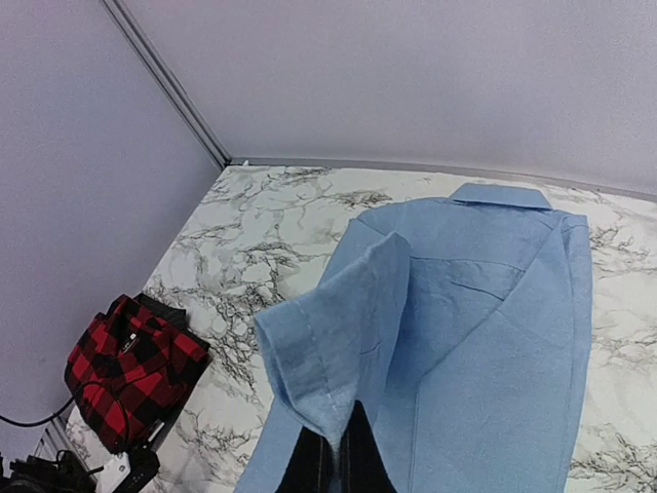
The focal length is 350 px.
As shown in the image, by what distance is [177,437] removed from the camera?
16.95 inches

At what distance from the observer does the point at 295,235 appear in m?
0.586

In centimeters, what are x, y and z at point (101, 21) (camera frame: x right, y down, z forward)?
(-44.6, -45.3, 52.5)

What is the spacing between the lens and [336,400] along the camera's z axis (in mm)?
76

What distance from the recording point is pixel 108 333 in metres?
0.519

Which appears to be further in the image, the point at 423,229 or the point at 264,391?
the point at 423,229

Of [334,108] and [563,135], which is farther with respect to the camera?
[334,108]

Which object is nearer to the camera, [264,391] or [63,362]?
[264,391]

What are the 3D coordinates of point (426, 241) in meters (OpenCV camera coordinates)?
(0.146, -0.002, 0.471)

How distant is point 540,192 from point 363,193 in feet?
0.933

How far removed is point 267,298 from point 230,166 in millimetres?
407

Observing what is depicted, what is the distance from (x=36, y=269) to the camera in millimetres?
523

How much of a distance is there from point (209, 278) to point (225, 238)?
0.089m

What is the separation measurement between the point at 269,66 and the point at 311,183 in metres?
0.228

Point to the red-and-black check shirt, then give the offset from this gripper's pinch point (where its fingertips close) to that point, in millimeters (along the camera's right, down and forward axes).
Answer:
(128, 375), offset (-288, 146, 359)

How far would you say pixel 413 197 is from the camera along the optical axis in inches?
21.21

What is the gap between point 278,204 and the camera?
25.57 inches

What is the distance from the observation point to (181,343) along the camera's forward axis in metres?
0.486
